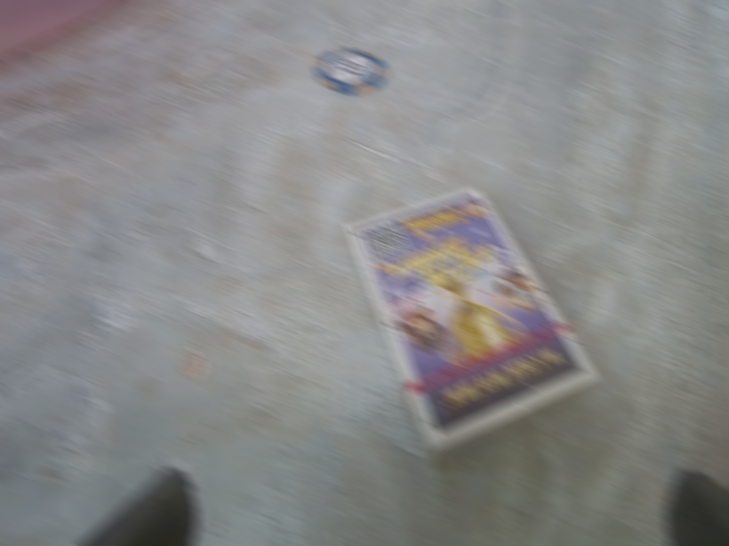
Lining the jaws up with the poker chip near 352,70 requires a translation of 5 cm to the left and 2 cm up.
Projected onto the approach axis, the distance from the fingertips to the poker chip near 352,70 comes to 25 cm.
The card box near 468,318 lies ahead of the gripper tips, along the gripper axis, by 8 cm.
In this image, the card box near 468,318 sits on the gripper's right.
